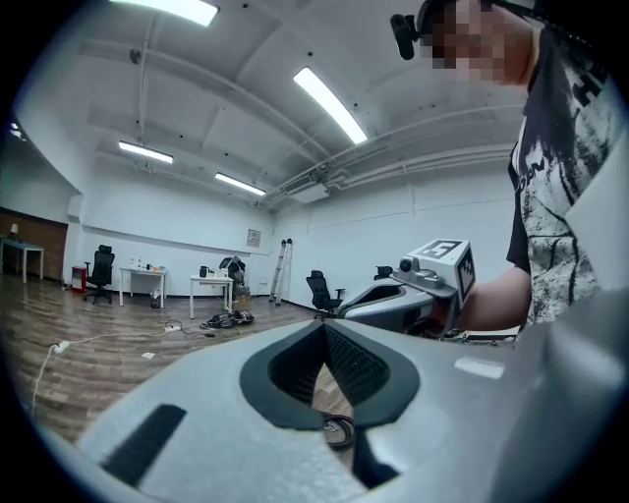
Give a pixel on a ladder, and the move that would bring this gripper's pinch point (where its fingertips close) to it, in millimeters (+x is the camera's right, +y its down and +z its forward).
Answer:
[280, 270], offset (-1128, 550, 4180)

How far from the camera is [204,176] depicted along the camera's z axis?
3.190m

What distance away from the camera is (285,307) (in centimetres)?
373.5

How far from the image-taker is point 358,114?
198.2 centimetres

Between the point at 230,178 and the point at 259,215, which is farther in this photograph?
the point at 259,215

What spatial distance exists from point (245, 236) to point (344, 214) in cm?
323.1

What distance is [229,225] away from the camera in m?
4.170

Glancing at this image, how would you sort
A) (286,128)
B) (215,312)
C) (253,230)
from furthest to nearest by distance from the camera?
(253,230)
(215,312)
(286,128)

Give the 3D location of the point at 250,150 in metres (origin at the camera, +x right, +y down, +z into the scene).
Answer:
(-1.472, -2.149, 2.683)

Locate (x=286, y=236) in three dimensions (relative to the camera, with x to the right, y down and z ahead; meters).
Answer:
(-1.020, -0.450, 4.655)

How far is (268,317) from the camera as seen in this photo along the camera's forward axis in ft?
9.433

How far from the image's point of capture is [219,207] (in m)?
3.943

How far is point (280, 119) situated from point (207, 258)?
399.8 centimetres

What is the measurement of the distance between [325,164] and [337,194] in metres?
1.173

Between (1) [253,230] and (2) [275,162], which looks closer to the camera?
(2) [275,162]

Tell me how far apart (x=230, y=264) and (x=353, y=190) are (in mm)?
3746

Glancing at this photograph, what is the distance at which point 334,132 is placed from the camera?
7.500ft

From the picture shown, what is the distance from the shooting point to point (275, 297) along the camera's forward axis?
4260 mm
